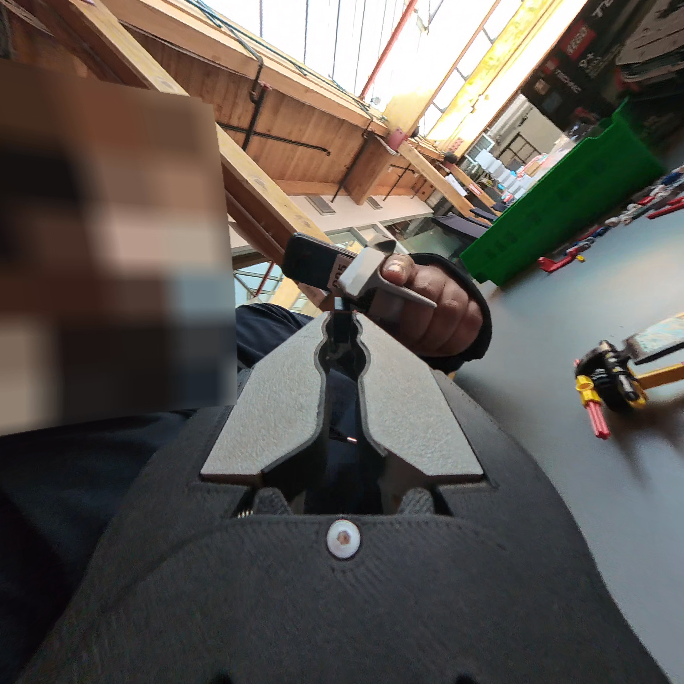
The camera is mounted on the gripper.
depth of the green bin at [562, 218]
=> approx. 461 millimeters
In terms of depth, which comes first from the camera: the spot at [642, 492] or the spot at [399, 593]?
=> the spot at [399, 593]
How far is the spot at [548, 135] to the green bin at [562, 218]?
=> approx. 6466 millimeters
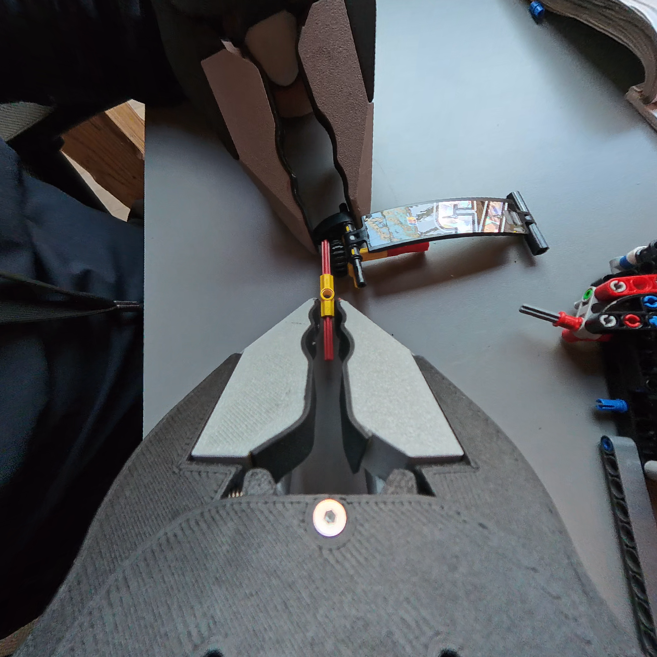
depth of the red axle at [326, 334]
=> approx. 139 millimeters
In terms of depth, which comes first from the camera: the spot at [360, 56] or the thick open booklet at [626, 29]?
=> the spot at [360, 56]
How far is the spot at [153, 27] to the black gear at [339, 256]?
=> approx. 236 millimeters
